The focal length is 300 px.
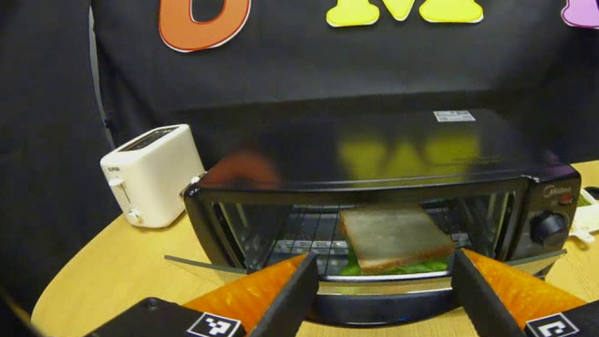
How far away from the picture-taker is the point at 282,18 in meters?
0.529

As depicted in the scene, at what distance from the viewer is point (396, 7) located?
1.534ft

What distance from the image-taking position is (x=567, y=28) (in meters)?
0.355

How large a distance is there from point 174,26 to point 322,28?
1.207 ft

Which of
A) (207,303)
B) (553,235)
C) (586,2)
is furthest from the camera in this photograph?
(586,2)

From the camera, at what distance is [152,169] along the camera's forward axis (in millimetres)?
453

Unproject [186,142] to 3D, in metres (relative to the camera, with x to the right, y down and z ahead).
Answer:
(-0.234, -0.051, 0.563)

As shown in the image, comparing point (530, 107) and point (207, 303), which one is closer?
point (207, 303)

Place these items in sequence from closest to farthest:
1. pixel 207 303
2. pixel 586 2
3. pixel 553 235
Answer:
pixel 207 303, pixel 553 235, pixel 586 2

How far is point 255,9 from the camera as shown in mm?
534

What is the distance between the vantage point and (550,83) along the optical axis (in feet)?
1.387

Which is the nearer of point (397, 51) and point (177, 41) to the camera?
point (397, 51)

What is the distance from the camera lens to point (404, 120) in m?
0.303

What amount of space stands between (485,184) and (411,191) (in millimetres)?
50

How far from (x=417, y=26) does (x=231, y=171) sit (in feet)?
1.558

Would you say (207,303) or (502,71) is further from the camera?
(502,71)

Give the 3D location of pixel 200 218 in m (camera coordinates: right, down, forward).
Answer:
(-0.085, 0.048, 0.232)

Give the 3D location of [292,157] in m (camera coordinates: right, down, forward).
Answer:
(-0.006, -0.010, 0.246)

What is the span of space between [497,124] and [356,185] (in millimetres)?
191

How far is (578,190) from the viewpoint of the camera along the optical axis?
0.456 ft

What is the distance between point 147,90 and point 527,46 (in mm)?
900

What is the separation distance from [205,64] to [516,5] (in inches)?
27.32

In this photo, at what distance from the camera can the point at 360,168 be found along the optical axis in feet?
0.670
